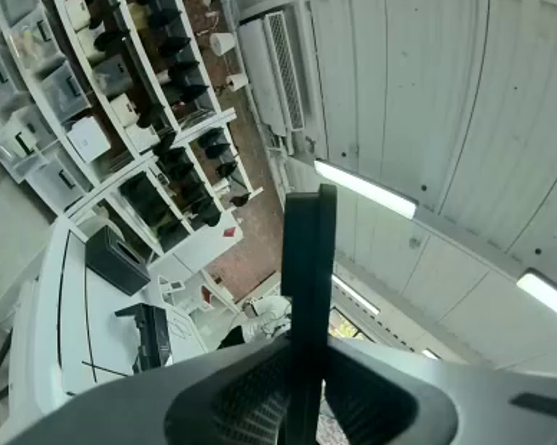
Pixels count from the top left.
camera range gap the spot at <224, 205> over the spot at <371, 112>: 2.8 ft
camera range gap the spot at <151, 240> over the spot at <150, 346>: 5.8 ft
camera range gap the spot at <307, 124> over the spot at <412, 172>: 3.0 ft
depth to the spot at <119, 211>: 6.4 ft
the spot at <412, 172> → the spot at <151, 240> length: 9.4 ft
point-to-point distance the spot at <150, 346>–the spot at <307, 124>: 9.6 ft
